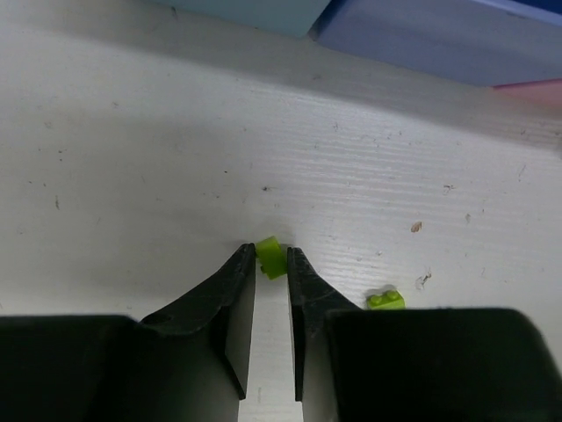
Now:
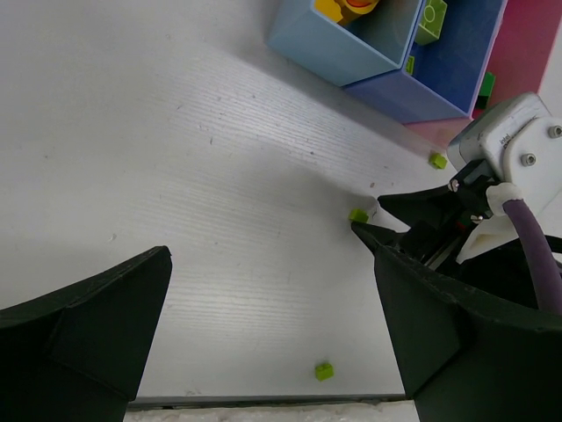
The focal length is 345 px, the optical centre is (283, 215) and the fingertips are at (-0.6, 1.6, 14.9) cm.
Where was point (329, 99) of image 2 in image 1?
[290, 71]
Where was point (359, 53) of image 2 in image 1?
out of view
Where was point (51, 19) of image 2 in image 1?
out of view
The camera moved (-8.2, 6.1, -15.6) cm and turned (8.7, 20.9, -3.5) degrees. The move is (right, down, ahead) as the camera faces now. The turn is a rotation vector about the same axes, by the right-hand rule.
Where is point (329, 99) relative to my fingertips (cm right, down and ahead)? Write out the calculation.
Same point in image 1: (290, 71)
Lens distortion: small
With the camera's turn undone = (290, 71) rotated by (-8.7, -20.9, 3.5) degrees = (170, 120)
Disparity in x = 170 - 329 = -159 px
Pixels from centre = 170 - 283 = -113 px
Depth = (focal length * move right - pixels from centre * move ahead) / disparity = (345 * (-8.2) - (-113) * (-15.6)) / (-159) = (-2829 - 1762.8) / (-159) = -4591.8 / (-159) = 28.9 cm
Right of the camera = (x - centre x) * depth / focal length = (329 - 283) * 28.9 / 345 = 3.9 cm
Down from the camera = (y - centre y) * depth / focal length = (99 - 215) * 28.9 / 345 = -9.7 cm
Offset = (right, down, depth) - fingertips = (3.9, -9.7, 28.9) - (-0.6, 1.6, 14.9) = (4.5, -11.3, 14.0) cm
Between the fingers? no
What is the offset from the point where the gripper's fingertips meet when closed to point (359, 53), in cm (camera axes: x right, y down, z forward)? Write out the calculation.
Same point in image 1: out of view, so can't triangulate
Depth by eye ~ 22.2 cm
Right of the camera ~ 4.9 cm
Down from the camera ~ -10.6 cm
Offset = (right, down, depth) - fingertips = (4.9, -10.6, 22.2) - (-0.6, 1.6, 14.9) = (5.5, -12.2, 7.3) cm
Between the fingers? no
